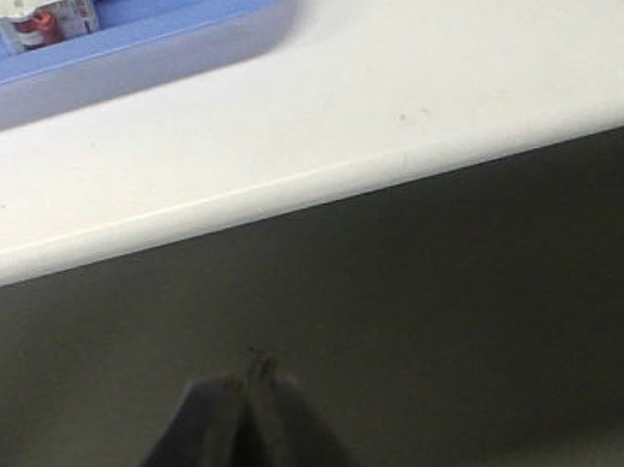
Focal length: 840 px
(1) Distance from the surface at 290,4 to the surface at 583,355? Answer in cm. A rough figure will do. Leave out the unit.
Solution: 87
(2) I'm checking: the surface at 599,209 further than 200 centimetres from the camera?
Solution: no
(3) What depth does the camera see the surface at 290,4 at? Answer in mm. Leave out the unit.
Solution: 414
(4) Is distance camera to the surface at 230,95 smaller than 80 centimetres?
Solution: yes
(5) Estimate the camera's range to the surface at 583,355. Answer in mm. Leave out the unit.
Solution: 1157
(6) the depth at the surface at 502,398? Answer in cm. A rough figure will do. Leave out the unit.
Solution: 114
